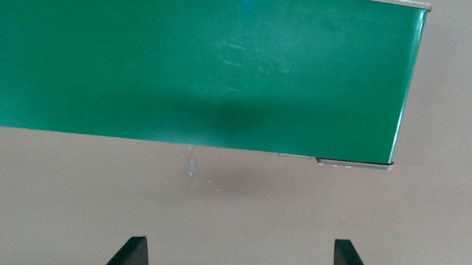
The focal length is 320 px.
Question: Shift needed to aim at the dark-green conveyor belt, excluding any forward motion? Use a full sentence.
Answer: Centering the claw on the dark-green conveyor belt means moving it 0.040 m to the left and 0.112 m up.

Question: Robot, how far forward along the gripper's pointing direction is the dark-green conveyor belt from your fingertips? Use a full sentence.
Answer: Moving straight along its axis, the tool tip reaches the level of the dark-green conveyor belt after 0.132 m.

